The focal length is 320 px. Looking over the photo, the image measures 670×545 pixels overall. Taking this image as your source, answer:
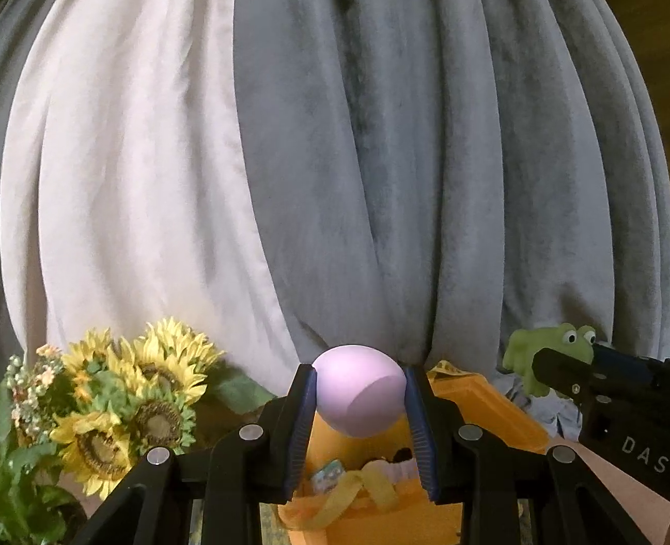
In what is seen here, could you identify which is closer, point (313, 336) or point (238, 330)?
point (238, 330)

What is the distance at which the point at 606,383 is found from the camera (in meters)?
0.091

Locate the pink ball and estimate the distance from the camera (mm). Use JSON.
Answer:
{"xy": [359, 389], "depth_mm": 108}

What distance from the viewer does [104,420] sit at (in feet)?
0.588

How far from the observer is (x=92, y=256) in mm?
332

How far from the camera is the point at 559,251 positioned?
1.241 ft

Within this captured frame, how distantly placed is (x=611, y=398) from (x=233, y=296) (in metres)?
0.419

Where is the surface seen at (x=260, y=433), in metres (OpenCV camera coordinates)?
(-0.020, 0.042, 0.074)

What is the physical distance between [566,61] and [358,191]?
39.2 cm

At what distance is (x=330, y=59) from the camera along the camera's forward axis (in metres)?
0.320

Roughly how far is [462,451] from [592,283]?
45.9 cm

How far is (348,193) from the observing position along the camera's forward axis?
36.2 centimetres

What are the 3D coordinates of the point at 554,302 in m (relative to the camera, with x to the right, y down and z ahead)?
(0.342, 0.043, 0.411)

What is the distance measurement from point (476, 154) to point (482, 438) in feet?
1.253

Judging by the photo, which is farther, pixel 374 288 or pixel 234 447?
pixel 374 288

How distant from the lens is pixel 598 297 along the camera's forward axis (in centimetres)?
36.0

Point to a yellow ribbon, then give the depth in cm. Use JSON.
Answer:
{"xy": [348, 497], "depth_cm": 21.2}

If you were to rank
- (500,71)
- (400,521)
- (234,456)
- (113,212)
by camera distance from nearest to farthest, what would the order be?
(234,456)
(400,521)
(113,212)
(500,71)

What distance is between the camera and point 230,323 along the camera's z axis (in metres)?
0.412
